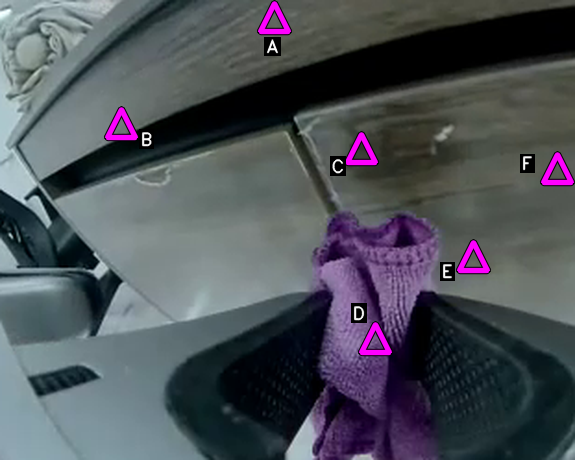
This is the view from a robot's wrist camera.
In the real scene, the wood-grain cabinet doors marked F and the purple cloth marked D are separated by 4.9 inches, point to point.
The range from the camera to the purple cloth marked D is 3.7 inches.
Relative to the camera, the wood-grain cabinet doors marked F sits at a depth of 3.8 inches.
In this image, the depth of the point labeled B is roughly 7.0 inches.
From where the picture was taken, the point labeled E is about 6.5 inches away.
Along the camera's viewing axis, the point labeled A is 3.8 inches out.
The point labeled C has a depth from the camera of 5.3 inches.
